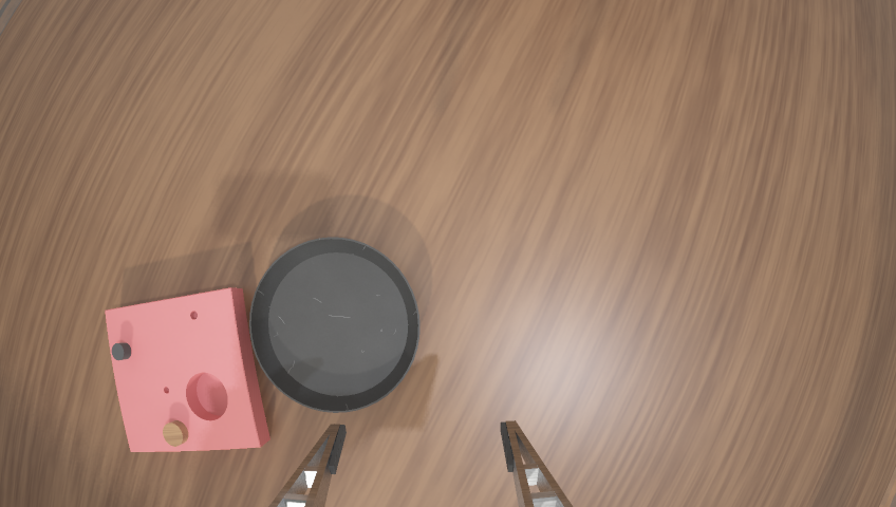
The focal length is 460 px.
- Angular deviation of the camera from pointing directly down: 6°
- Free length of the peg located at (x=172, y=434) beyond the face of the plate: 7 millimeters
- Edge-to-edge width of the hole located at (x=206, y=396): 30 millimeters
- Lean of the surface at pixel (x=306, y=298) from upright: 90°
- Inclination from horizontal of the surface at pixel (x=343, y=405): 63°
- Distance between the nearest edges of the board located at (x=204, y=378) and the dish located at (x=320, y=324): 7 millimeters
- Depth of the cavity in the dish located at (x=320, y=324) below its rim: 12 millimeters
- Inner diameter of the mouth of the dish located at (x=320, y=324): 97 millimeters
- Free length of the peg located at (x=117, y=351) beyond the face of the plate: 8 millimeters
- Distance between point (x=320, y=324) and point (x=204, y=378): 87 millimeters
